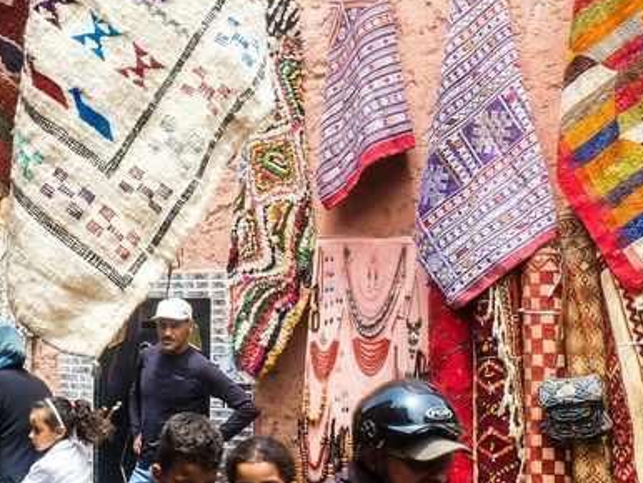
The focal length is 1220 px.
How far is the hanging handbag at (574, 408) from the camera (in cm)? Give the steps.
Edges: (540, 407), (608, 408)
Real span ≈ 27.5 cm
Span in pixels = √((608 - 540)² + (408 - 407)²) = 68 px
Depth = focal length · real span / span in pixels = 1220 · 27.5 / 68 = 493.4 cm
